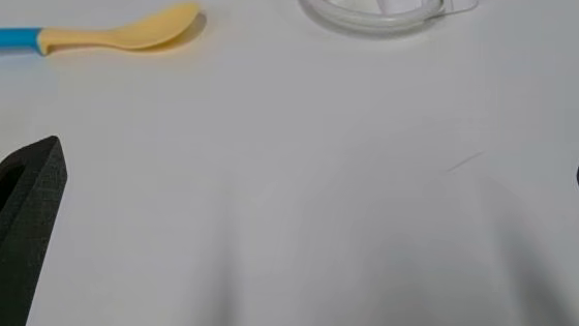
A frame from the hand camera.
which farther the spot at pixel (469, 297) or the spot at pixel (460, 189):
the spot at pixel (460, 189)
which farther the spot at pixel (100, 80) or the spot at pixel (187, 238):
the spot at pixel (100, 80)
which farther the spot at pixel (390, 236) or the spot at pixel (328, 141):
the spot at pixel (328, 141)
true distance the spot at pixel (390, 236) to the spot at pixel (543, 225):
6 centimetres
